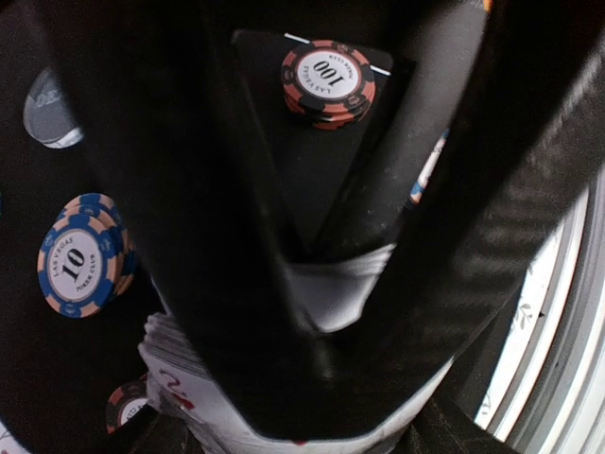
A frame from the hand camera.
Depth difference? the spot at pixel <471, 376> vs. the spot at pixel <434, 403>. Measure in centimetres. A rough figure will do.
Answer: 3
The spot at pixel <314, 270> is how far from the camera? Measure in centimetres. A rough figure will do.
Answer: 7
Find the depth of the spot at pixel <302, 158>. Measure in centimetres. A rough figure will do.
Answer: 13
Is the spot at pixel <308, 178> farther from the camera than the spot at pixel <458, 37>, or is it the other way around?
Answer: spot at pixel <308, 178>
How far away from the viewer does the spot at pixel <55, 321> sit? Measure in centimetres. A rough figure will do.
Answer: 11
